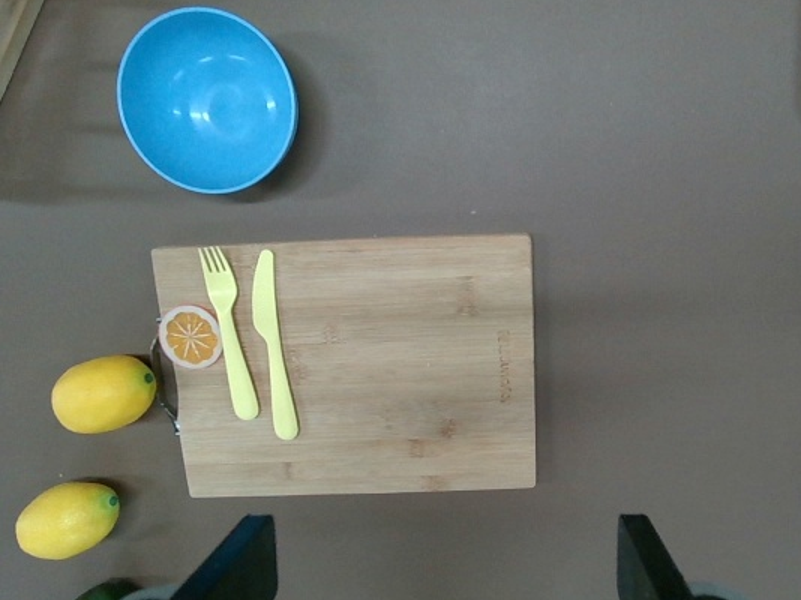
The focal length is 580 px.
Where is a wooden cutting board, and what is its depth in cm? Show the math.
Position in the image: (408, 332)
Endpoints: (175, 372), (532, 360)
Size in pixels = sqrt((532 - 175)^2 + (372 - 360)^2) = 357 px
Physical size: about 32.1 cm
Depth = focal length * physical size / size in pixels = 580 * 32.1 / 357 = 52.2 cm
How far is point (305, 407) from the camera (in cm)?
52.8
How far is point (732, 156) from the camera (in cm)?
49.7
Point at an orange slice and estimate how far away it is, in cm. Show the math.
Position in the image: (191, 345)
Endpoints: (189, 305), (189, 368)
Size in pixels = 368 - 305 = 63 px
Physical size: about 5.7 cm
Depth = focal length * physical size / size in pixels = 580 * 5.7 / 63 = 52.5 cm
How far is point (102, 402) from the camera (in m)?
0.483
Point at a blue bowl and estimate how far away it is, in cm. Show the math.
Position in the image: (204, 84)
Endpoints: (207, 8), (207, 192)
Size in pixels = 192 - 8 = 184 px
Physical size: about 13.5 cm
Depth = focal length * physical size / size in pixels = 580 * 13.5 / 184 = 42.6 cm
